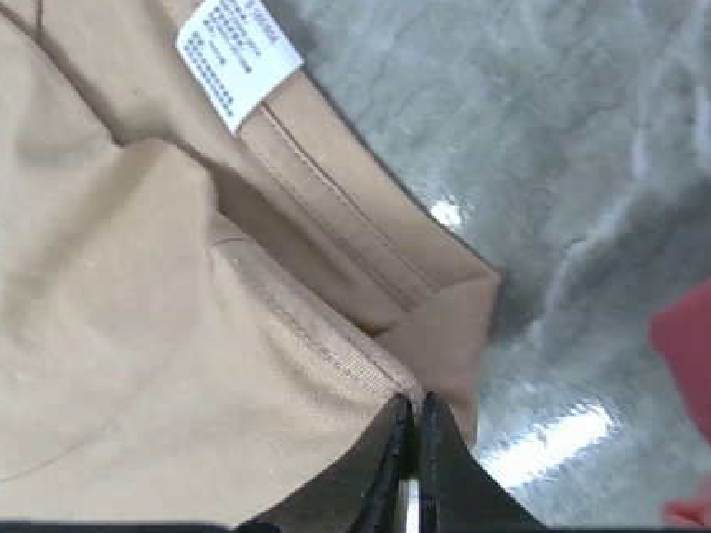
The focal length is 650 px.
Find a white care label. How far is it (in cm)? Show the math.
Pixel: (238, 47)
Edges: (201, 4), (268, 96)
Apparent size = √((268 − 201)² + (96 − 4)²) = 114 px
True size ≈ 3.2 cm
Distance = focal length × true size ÷ apparent size = 650 × 3.2 ÷ 114 = 18.2 cm
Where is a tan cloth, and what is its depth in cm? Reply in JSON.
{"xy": [81, 273], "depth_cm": 21.6}
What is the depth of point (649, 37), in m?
0.15
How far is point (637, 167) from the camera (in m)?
0.16
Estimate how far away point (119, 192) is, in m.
0.20
